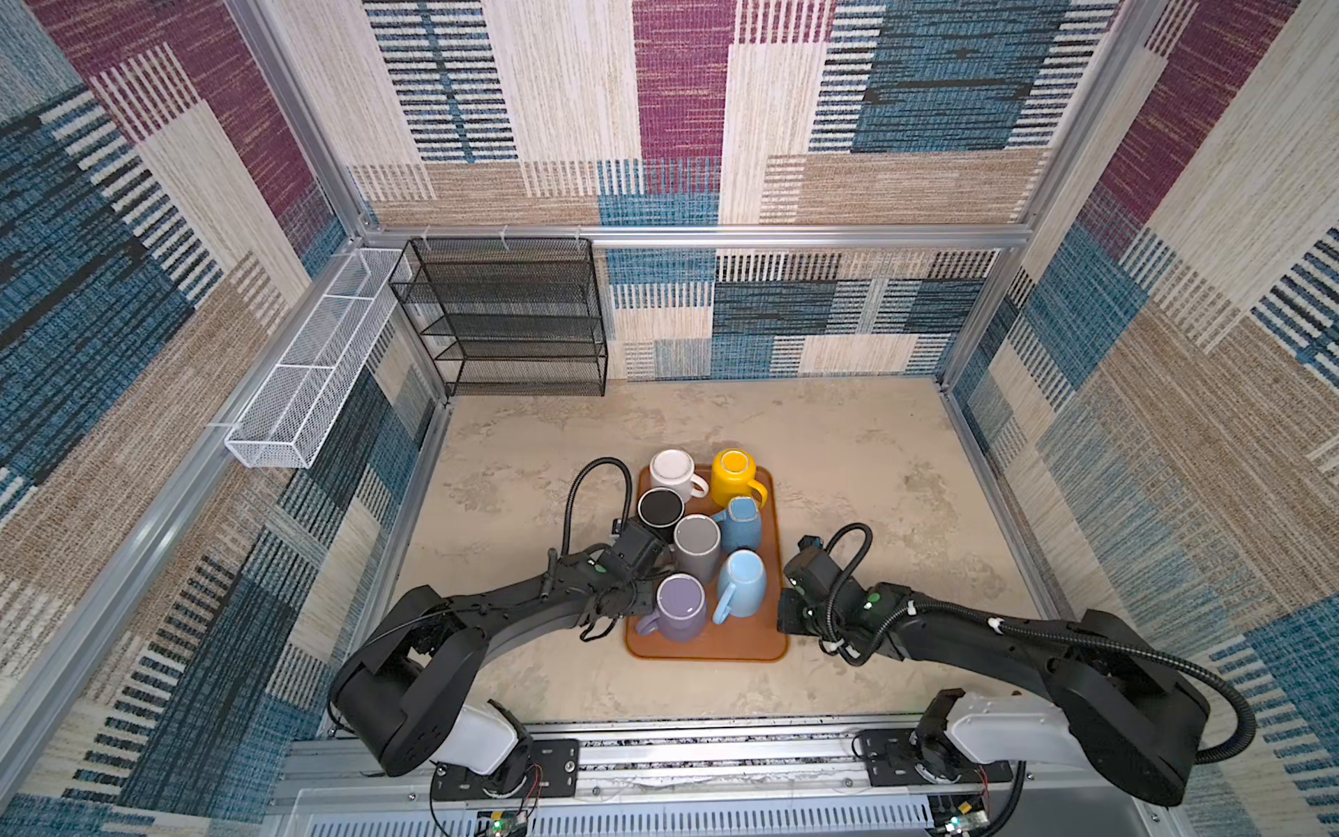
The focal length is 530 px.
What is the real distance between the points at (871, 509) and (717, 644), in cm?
40.7
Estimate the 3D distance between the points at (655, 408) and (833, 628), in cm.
64.6
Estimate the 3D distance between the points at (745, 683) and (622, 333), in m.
0.739
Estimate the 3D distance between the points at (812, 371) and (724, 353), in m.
0.224
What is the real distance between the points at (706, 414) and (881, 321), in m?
0.435
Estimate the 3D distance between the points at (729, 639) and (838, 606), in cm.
25.0
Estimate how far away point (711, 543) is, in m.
0.844
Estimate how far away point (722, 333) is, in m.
1.176
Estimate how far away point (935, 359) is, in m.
1.238
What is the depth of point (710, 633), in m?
0.856
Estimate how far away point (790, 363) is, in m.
1.249
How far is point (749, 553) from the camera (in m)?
0.844
